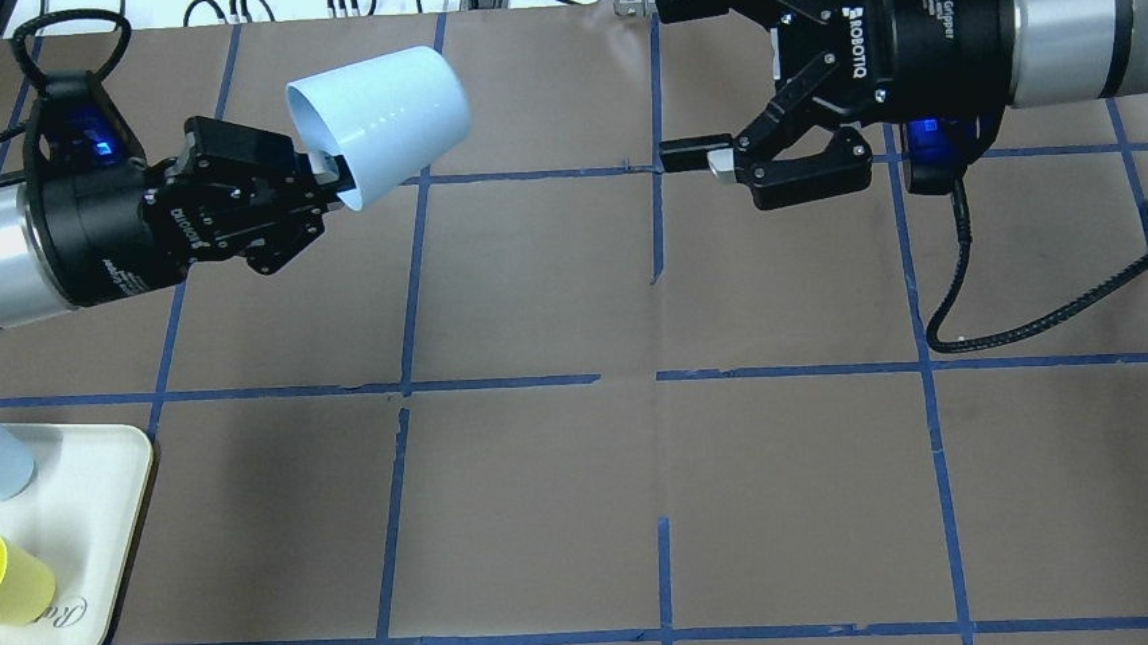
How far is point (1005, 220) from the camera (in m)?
0.936
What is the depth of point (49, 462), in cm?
87.4
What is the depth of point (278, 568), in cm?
82.8
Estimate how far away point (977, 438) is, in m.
0.840
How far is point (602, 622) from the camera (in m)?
0.793
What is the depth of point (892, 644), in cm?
77.0
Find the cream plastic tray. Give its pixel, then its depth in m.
(80, 513), 0.858 m
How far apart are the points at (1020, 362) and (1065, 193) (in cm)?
20.2
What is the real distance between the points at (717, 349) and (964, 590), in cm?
30.5
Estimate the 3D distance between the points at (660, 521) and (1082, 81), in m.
0.502
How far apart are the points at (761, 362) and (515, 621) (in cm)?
32.4
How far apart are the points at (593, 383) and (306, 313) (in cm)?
30.0
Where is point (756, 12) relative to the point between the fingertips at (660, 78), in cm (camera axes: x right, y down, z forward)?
5.1, -3.8, 0.7
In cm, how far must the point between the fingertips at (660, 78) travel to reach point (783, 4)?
7.2
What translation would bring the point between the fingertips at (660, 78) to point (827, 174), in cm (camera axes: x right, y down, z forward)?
8.0, 6.0, -4.1
